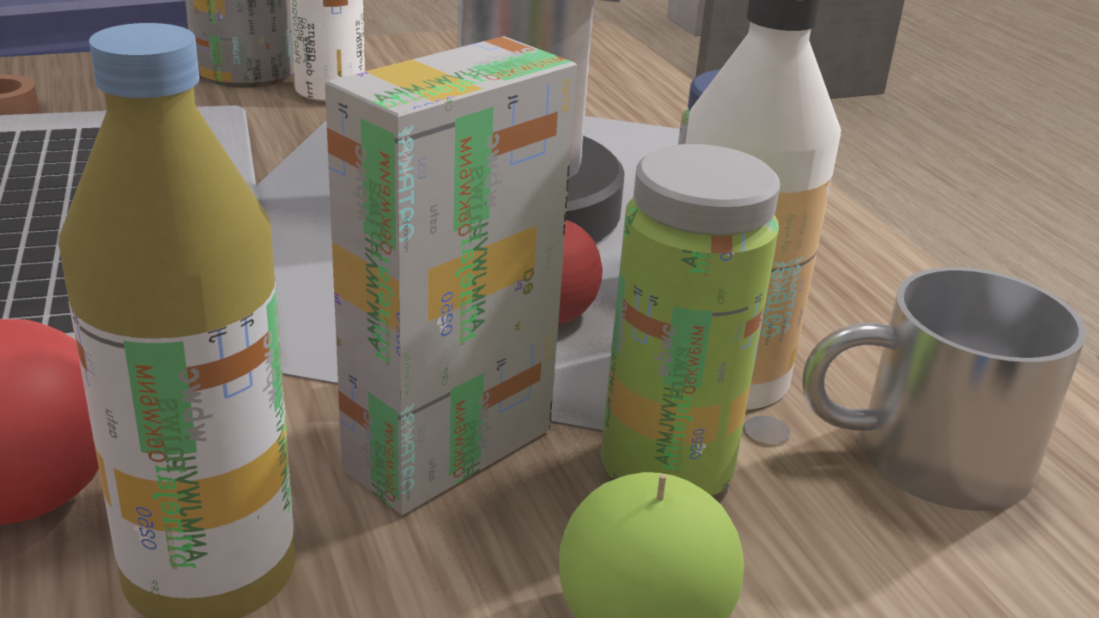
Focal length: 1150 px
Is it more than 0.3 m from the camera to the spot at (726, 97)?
yes

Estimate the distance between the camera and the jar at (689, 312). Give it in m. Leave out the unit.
0.44

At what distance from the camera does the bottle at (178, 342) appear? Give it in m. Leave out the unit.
0.36

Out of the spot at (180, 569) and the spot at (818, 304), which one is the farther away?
spot at (818, 304)

